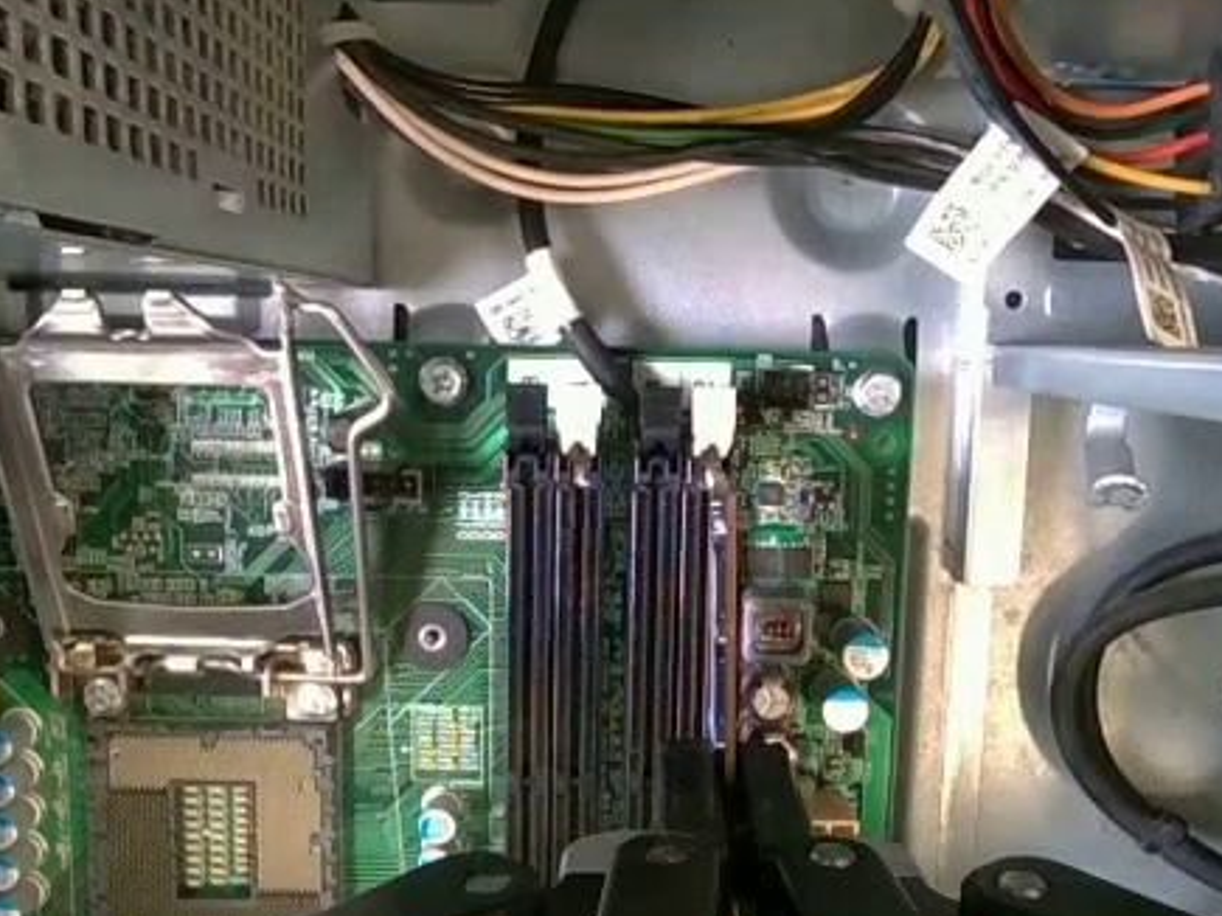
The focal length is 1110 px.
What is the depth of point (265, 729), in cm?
18.9
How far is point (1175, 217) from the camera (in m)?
0.16
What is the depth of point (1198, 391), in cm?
11.9
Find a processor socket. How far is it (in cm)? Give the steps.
Position in the image: (212, 841)
Edges: (94, 838), (335, 838)
Apparent span = 335 − 94 = 241 px
Real span ≈ 4.2 cm
Distance = focal length × real span / apparent span = 1110 × 4.2 / 241 = 19.3 cm
